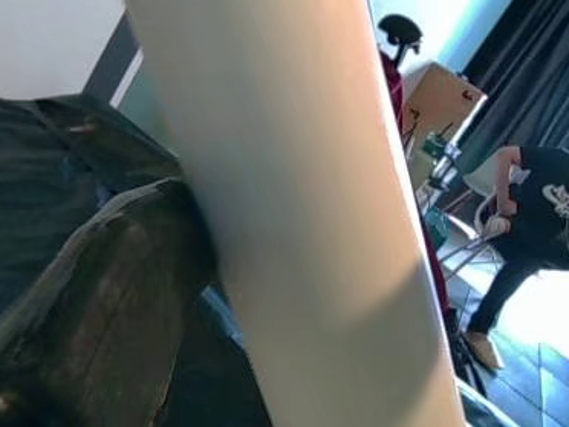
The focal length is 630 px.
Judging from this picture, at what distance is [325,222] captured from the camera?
0.273ft

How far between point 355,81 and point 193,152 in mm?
24

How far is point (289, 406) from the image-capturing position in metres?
0.098

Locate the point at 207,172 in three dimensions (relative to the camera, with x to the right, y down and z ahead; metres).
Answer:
(-0.010, -0.006, 0.086)

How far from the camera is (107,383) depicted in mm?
65

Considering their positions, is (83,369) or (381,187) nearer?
(83,369)

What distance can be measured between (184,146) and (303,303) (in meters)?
0.028

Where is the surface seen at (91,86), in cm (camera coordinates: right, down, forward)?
(-24.0, -16.0, 78.6)

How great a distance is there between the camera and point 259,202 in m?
0.084

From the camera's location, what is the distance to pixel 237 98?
80mm

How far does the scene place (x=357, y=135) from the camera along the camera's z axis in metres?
0.082

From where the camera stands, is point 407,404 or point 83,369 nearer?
point 83,369

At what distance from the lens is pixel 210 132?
0.083 meters

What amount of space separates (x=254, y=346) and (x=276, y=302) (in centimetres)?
1.1

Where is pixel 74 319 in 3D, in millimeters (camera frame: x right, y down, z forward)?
(-20, 10, 64)

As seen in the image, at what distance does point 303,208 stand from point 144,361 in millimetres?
27

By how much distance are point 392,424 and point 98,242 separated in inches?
2.04

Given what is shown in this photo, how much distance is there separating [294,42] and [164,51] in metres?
0.018

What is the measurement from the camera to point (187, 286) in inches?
3.19

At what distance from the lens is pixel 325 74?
7.8 cm

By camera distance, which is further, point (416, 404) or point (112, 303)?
point (416, 404)
